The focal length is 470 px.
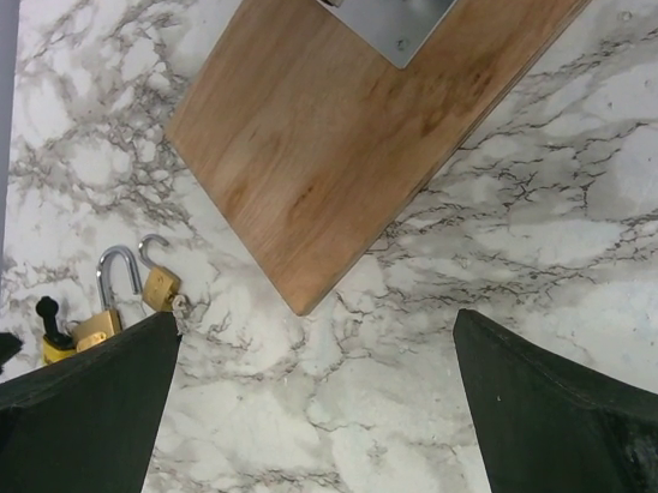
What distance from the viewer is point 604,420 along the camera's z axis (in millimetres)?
69

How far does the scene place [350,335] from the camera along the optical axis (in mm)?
328

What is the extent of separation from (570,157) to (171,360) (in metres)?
0.230

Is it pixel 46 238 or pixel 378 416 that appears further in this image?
pixel 46 238

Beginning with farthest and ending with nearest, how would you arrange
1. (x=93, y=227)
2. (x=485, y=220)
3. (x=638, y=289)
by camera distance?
(x=93, y=227) → (x=485, y=220) → (x=638, y=289)

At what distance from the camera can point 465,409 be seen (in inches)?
11.09

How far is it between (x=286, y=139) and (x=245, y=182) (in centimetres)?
4.9

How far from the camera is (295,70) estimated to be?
34.9 cm

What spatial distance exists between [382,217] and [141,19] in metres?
0.352

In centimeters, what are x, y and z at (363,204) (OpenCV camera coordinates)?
(2.3, -2.8, 31.3)

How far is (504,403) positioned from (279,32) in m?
0.330

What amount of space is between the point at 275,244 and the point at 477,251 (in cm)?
14.6

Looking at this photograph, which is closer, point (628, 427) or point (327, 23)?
point (628, 427)

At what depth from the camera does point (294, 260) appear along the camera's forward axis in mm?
341

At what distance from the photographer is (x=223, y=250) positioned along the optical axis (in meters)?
0.399

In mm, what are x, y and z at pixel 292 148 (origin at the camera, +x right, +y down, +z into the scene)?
(-27, -72, 348)

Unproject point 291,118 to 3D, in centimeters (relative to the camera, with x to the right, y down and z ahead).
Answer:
(-2.8, -9.4, 35.0)

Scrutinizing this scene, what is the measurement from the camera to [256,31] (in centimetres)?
37.3

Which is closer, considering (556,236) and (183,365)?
(556,236)

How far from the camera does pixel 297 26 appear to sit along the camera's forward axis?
1.149 ft

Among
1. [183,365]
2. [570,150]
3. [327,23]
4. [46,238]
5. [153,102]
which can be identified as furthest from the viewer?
[46,238]

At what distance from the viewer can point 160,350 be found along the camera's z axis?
0.449ft

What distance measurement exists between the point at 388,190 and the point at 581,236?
0.379ft
